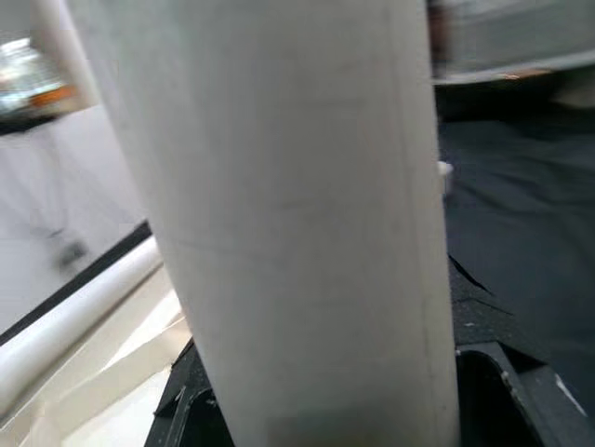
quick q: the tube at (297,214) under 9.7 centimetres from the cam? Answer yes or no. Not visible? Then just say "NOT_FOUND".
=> yes
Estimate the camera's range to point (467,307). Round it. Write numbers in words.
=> seven centimetres
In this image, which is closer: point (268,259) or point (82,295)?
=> point (268,259)
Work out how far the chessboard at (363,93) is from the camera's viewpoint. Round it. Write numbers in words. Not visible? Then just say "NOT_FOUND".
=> NOT_FOUND
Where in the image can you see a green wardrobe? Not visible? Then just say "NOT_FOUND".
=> NOT_FOUND
